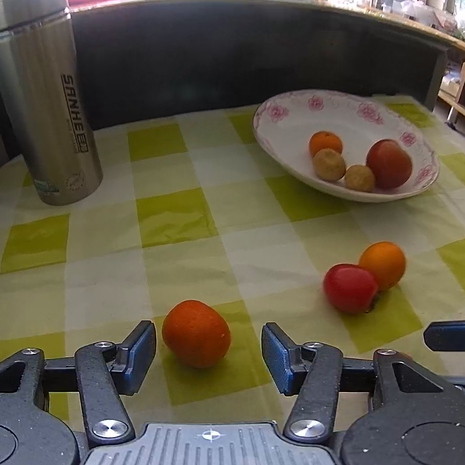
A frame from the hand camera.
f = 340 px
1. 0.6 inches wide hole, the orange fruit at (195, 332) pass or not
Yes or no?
No.
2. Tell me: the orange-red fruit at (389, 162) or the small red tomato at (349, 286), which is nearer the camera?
The small red tomato is closer to the camera.
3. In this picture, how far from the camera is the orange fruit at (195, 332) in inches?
I'd estimate 6.1 inches.
